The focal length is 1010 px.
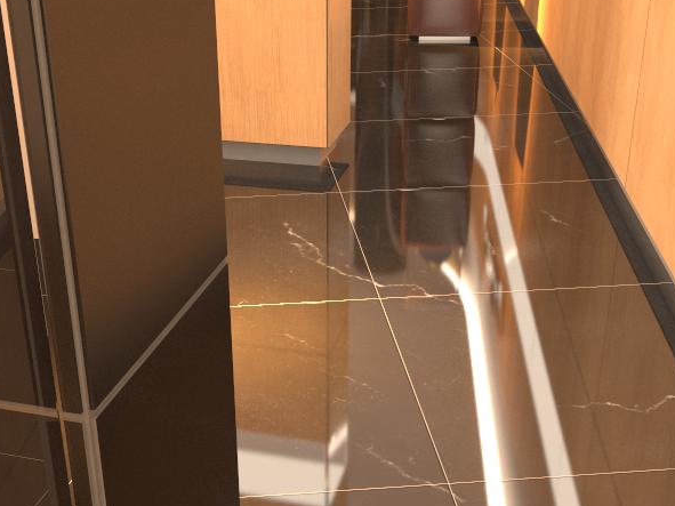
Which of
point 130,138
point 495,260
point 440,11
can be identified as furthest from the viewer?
point 440,11

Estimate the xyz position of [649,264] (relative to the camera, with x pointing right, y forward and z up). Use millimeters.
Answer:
(1075, 3569, -41)

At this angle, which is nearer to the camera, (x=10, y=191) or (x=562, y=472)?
(x=10, y=191)

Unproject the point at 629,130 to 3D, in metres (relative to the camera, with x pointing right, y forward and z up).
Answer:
(1.10, 3.91, 0.46)

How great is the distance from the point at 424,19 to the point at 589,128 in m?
2.10

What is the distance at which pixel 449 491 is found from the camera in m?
2.38

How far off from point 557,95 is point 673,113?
2.31m

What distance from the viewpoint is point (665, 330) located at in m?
3.13

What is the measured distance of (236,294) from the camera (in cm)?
335

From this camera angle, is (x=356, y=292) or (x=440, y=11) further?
(x=440, y=11)

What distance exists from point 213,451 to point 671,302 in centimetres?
231

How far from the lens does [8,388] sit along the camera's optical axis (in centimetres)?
83

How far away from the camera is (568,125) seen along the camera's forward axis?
5.08 m

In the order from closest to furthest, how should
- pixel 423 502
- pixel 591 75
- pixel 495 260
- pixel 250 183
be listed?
pixel 423 502 → pixel 495 260 → pixel 250 183 → pixel 591 75

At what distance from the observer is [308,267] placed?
3.54 meters

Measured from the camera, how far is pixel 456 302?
330 centimetres

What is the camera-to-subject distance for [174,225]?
1.14 meters

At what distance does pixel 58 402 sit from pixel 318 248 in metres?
2.74

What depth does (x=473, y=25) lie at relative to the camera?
6766 mm

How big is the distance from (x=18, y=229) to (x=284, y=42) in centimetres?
355

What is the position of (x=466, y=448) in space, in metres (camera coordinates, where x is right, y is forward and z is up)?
(0.32, 2.55, -0.49)

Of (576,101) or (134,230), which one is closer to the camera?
(134,230)

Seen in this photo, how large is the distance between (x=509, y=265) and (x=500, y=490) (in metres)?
1.29
